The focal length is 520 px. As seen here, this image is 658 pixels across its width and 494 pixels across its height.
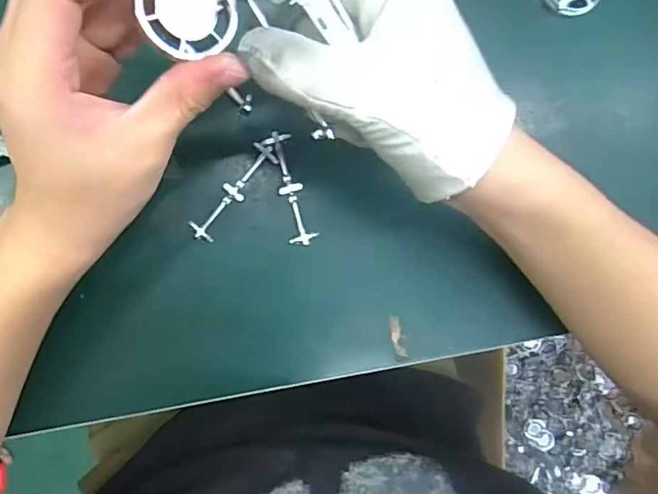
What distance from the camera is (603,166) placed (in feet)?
1.374

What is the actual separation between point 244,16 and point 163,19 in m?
0.034

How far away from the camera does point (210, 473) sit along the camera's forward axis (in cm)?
39.2

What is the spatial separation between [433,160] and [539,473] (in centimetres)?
114.9

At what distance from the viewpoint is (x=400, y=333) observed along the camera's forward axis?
0.346 meters

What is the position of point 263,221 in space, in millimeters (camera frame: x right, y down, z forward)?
(-43, -16, 328)

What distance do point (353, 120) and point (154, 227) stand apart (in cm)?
16.5

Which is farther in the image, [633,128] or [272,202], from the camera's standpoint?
[633,128]

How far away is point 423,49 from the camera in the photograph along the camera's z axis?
0.224 meters

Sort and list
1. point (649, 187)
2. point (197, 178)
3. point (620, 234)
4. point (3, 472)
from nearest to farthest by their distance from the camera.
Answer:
point (620, 234)
point (197, 178)
point (649, 187)
point (3, 472)

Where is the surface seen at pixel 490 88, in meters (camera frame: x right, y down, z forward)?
(0.068, -0.068, 0.233)

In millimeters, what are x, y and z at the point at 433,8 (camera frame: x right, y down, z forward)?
(42, -99, 223)

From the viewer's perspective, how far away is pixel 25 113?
0.179m

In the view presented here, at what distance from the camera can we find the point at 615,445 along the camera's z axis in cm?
119.1

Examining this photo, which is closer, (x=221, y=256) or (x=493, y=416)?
(x=221, y=256)

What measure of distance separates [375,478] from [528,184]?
237 mm

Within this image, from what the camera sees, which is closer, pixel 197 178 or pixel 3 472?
pixel 197 178

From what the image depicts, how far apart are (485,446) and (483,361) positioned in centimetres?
13.2

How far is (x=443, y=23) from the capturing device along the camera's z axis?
224mm

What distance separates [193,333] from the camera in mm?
334

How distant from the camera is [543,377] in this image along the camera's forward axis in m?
1.154

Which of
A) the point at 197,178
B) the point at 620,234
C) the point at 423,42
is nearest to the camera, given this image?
the point at 423,42

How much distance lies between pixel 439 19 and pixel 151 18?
0.118m
